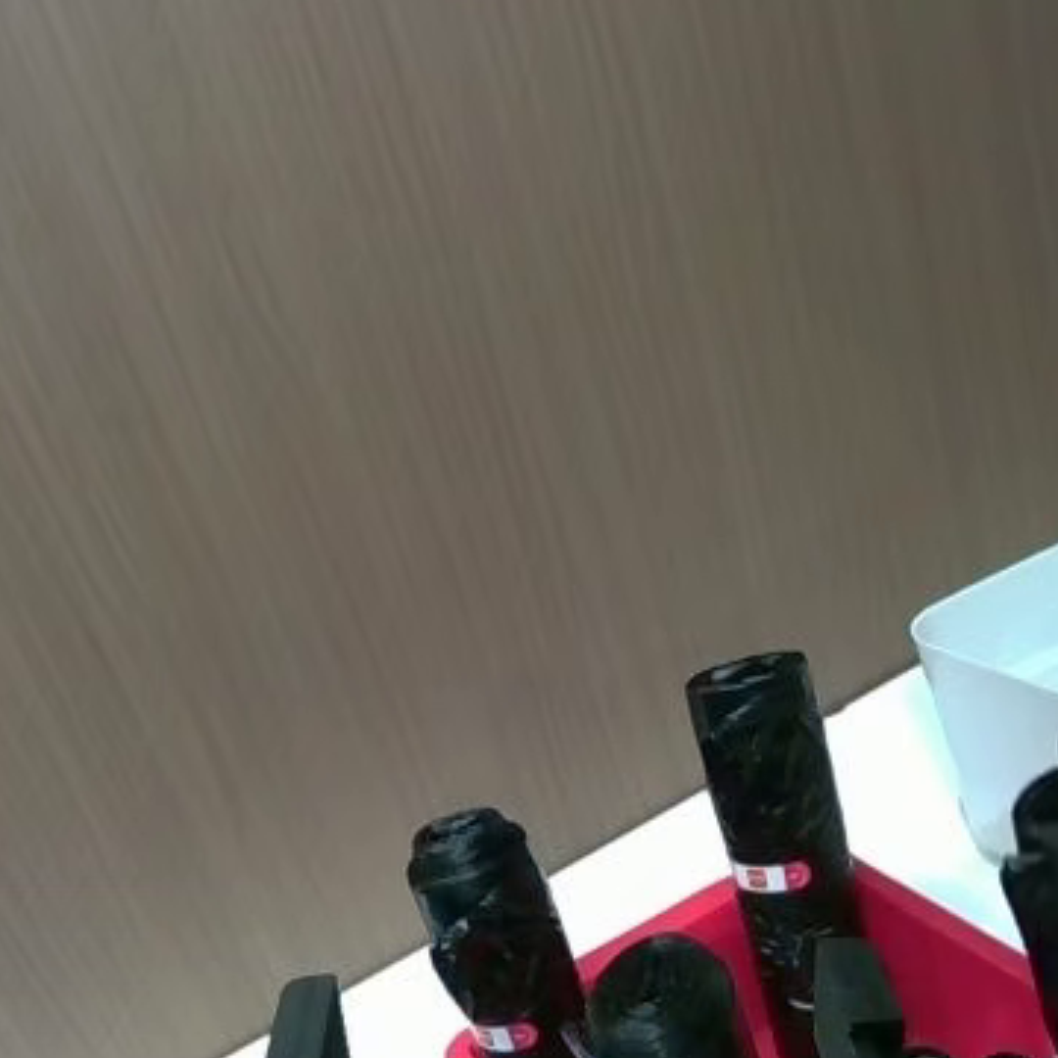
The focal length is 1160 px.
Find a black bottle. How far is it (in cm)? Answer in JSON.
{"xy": [750, 706], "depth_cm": 40.7}
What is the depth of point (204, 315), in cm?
51.3
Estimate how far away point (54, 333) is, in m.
0.488
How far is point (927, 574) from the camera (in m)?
0.738
